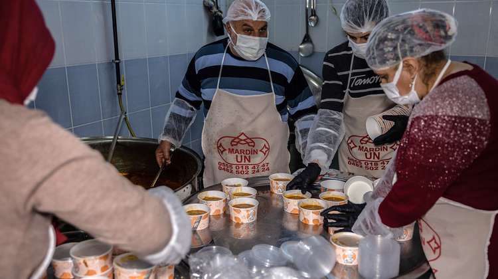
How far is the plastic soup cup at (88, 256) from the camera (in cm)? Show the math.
Edge pixels: (69, 254), (112, 254)
True span ≈ 11.7 cm
Span in the image = 112 - 69 = 43 px
Focal length ≈ 430 px
Distance = focal length · true span / span in the image = 430 · 11.7 / 43 = 117.0 cm
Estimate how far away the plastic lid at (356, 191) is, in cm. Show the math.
Edge pixels: (343, 189), (373, 189)
True span ≈ 12.3 cm
Span in the image = 373 - 343 = 30 px
Distance = focal length · true span / span in the image = 430 · 12.3 / 30 = 176.3 cm
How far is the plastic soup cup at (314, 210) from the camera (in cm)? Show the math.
Edge pixels: (298, 206), (327, 206)
True span ≈ 11.2 cm
Span in the image = 327 - 298 = 29 px
Distance = focal length · true span / span in the image = 430 · 11.2 / 29 = 166.1 cm
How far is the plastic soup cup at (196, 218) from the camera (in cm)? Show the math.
Edge pixels: (196, 203), (196, 230)
True span ≈ 10.1 cm
Span in the image = 230 - 203 = 27 px
Distance = focal length · true span / span in the image = 430 · 10.1 / 27 = 160.9 cm
